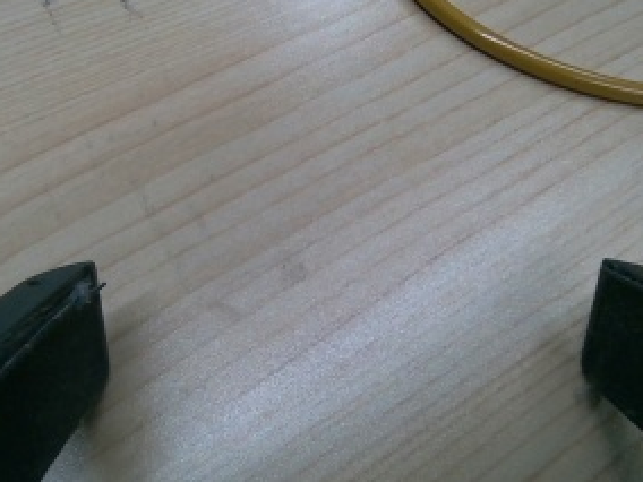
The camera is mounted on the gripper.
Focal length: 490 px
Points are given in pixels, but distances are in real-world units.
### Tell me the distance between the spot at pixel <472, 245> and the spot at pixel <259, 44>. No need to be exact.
~4 inches

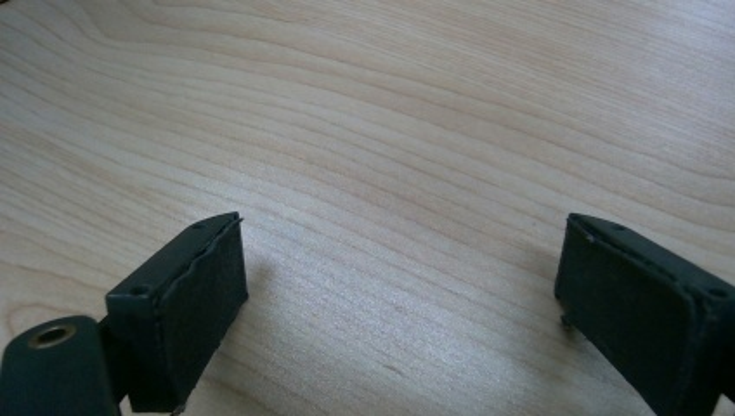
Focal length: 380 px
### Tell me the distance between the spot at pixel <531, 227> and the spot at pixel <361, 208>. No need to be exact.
~2 inches

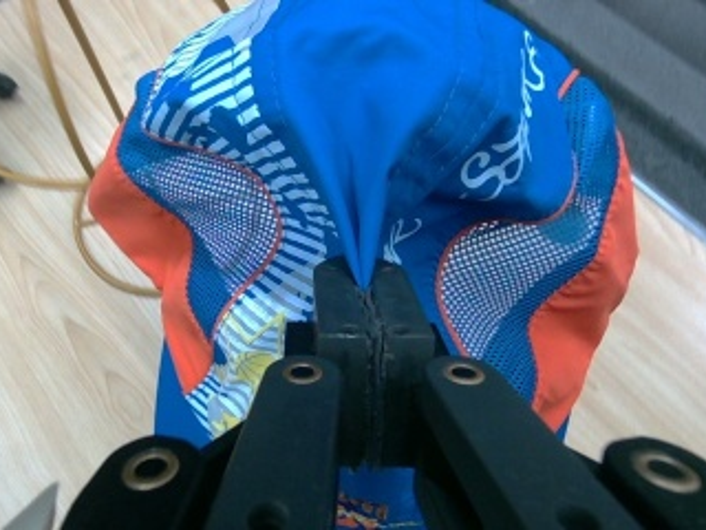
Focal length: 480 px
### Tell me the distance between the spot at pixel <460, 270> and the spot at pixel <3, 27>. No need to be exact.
~23 inches

